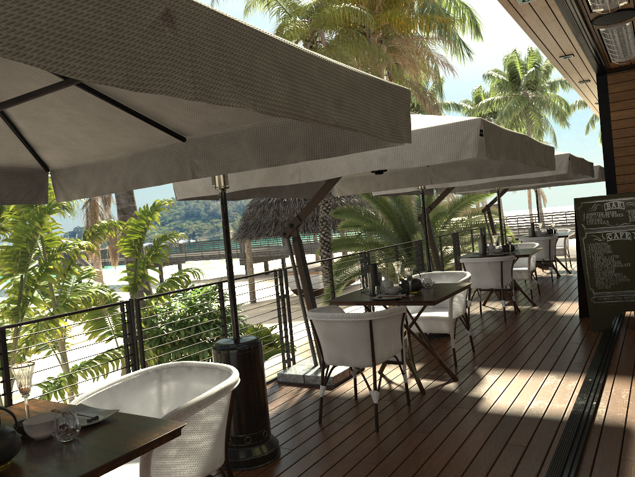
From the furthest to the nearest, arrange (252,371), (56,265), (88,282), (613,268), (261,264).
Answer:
1. (261,264)
2. (88,282)
3. (56,265)
4. (613,268)
5. (252,371)

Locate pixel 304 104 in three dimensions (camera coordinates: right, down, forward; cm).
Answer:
(-3, -33, 147)

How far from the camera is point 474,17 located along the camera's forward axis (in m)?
23.0

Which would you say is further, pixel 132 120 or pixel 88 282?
pixel 88 282

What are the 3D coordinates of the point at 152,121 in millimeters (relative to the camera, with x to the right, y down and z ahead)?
(-767, -494, 2553)

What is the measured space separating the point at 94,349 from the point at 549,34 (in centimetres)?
1689

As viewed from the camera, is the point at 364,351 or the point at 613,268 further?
the point at 613,268

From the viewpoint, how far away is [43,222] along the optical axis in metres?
7.65

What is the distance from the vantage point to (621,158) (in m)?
7.05

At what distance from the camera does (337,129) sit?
2308 millimetres

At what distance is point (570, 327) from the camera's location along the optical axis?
597 centimetres

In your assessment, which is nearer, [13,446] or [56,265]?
[13,446]

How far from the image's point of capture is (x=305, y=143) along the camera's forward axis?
239 centimetres

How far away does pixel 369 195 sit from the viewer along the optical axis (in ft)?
48.9

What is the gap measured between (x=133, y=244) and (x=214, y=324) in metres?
2.15

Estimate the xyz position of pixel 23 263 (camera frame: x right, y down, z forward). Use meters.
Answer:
(-4.09, 0.50, 7.65)

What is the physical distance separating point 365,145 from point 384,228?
1134 centimetres

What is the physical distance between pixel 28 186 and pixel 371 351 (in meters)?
2.37

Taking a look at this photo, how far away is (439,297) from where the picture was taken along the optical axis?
410cm

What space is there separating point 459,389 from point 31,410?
3100 millimetres

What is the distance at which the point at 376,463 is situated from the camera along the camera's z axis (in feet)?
10.3

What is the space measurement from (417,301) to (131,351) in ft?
6.70

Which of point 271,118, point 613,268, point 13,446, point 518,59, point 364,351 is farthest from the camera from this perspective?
point 518,59
